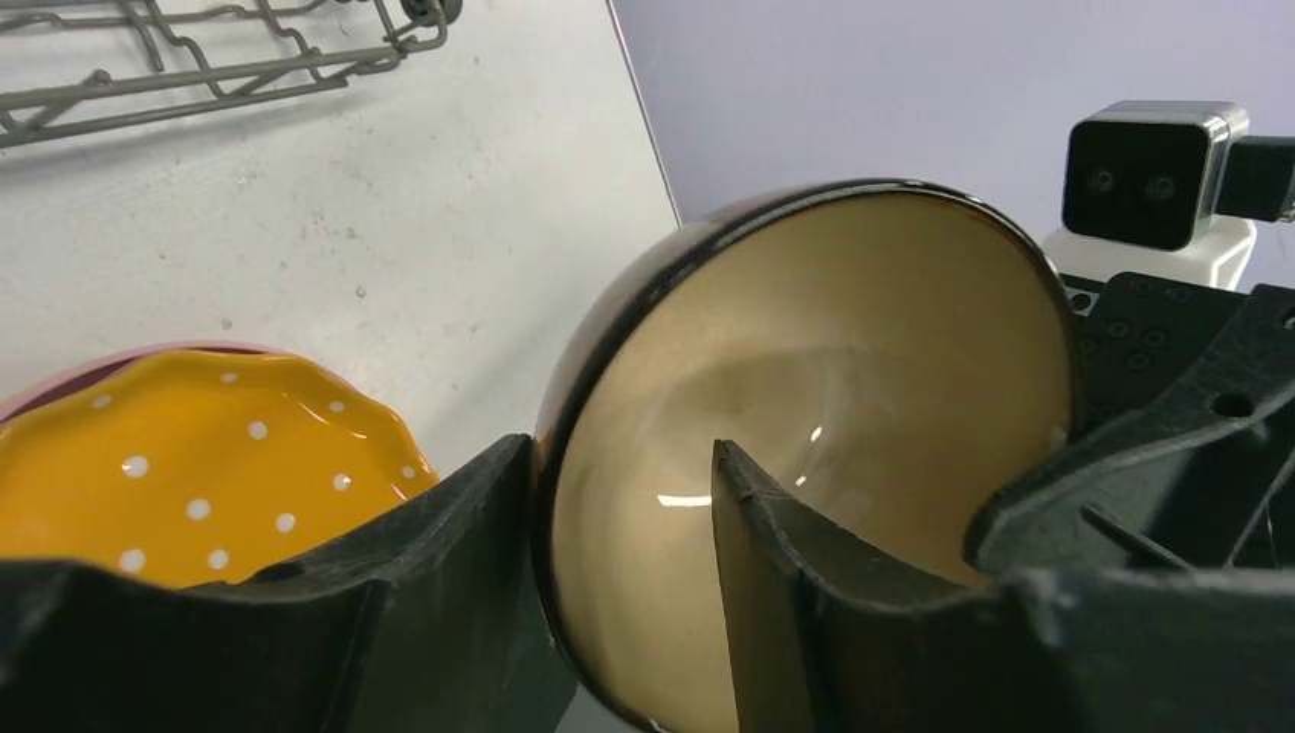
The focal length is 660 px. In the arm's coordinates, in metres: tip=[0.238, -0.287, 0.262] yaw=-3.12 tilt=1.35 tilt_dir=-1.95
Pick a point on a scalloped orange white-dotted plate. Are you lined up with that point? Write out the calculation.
Scalloped orange white-dotted plate: at (196, 469)
Where the gripper would land if it went straight down: (175, 478)
Error right in the picture ≈ 0.006 m
Error up in the picture ≈ 0.004 m
Picture right, in the arm's axes = (cos(yaw), sin(yaw)) = (cos(-3.12), sin(-3.12)) = (-1.000, -0.022)
Picture up, in the arm's axes = (-sin(yaw), cos(yaw)) = (0.022, -1.000)
Move = error right × picture right + error up × picture up = 0.006 × (-1.000, -0.022) + 0.004 × (0.022, -1.000) = (-0.006, -0.004) m
Target = tip + move = (0.238, -0.287) + (-0.006, -0.004) = (0.232, -0.291) m
Length of the move = √((-0.006)² + (-0.004)²) = 0.007 m
Lined up (within 0.02 m)? 0.007 < 0.02, so yes
